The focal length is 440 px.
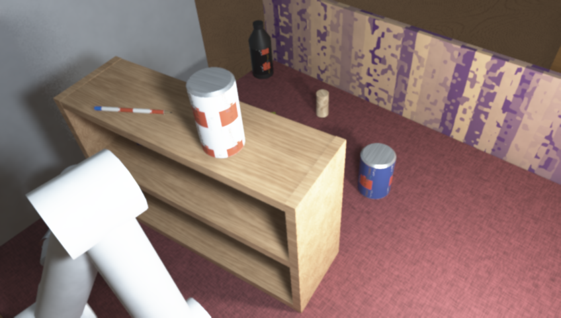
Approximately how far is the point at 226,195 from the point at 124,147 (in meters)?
0.263

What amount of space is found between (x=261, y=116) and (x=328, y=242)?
261mm

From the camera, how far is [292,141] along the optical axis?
0.675 m

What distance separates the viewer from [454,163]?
104.3 centimetres

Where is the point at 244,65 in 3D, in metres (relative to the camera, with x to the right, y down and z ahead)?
(-0.233, -0.600, 2.833)

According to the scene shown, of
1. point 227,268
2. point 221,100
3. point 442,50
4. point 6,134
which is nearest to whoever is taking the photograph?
point 221,100

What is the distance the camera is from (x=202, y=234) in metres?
0.925

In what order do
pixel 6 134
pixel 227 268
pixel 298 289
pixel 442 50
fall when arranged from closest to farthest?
pixel 298 289 → pixel 227 268 → pixel 442 50 → pixel 6 134

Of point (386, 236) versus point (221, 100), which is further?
point (386, 236)

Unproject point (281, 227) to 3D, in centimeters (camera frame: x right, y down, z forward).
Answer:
(0.2, 11.6, 74.5)

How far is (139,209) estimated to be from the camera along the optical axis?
515 mm

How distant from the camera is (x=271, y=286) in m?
0.833

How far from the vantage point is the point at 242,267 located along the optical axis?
86.4 cm

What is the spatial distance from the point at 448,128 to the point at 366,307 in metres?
0.528

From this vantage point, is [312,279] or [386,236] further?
[386,236]

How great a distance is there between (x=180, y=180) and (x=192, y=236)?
151 millimetres

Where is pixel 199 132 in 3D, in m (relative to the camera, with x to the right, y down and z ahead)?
(-0.117, -0.039, 0.633)

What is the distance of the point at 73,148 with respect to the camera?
4.562 ft

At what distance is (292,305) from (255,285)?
8.3cm

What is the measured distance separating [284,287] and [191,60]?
104.5 centimetres

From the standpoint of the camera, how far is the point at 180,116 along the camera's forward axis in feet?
2.403

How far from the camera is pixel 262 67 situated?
1.294 meters

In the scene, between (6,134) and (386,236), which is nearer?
(386,236)
